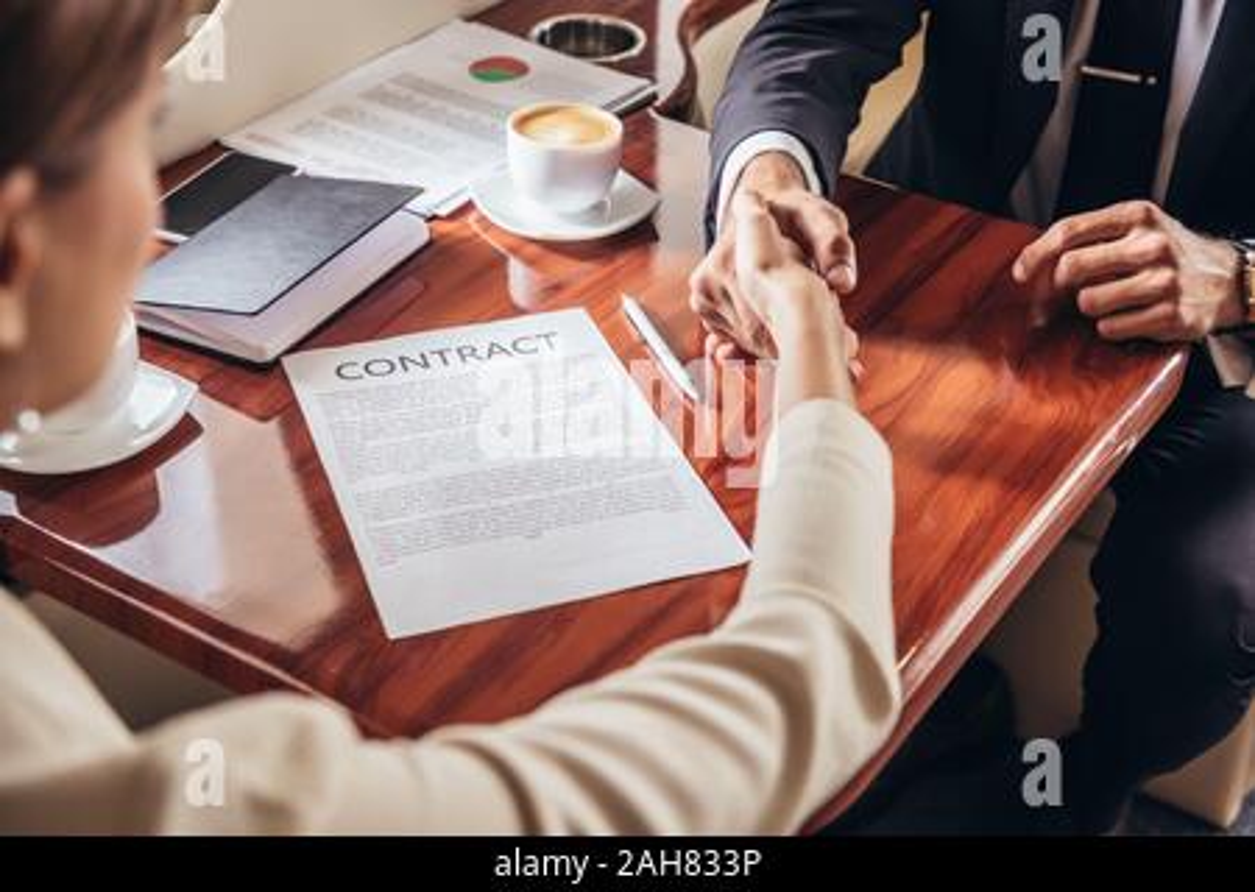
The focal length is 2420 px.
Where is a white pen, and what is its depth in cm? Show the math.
Position in the image: (659, 347)
Opposite edges: (623, 296), (698, 400)
Apparent size = √((698 − 623)² + (400 − 296)²) = 128 px
Physical size ≈ 9.0 cm
Distance from the camera = focal length × physical size ÷ apparent size = 2420 × 9.0 ÷ 128 = 170.2 cm
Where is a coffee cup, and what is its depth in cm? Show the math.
Position in the image: (101, 391)
Opposite edges: (65, 436), (138, 333)
Apparent size = √((138 − 65)² + (436 − 333)²) = 126 px
Physical size ≈ 8.2 cm
Distance from the camera = focal length × physical size ÷ apparent size = 2420 × 8.2 ÷ 126 = 157.5 cm
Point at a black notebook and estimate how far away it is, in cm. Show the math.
Position in the image: (271, 243)
Opposite edges: (140, 302), (416, 190)
Apparent size = √((416 − 140)² + (302 − 190)²) = 298 px
Physical size ≈ 21.2 cm
Distance from the camera = focal length × physical size ÷ apparent size = 2420 × 21.2 ÷ 298 = 172.2 cm
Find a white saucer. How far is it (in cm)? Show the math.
Position in the image: (564, 227)
Opposite edges: (475, 204), (651, 213)
Apparent size = √((651 − 475)² + (213 − 204)²) = 176 px
Physical size ≈ 13.3 cm
Distance from the camera = focal length × physical size ÷ apparent size = 2420 × 13.3 ÷ 176 = 182.9 cm
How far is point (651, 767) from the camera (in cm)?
127.4
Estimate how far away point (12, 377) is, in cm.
123.2
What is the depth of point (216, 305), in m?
1.666
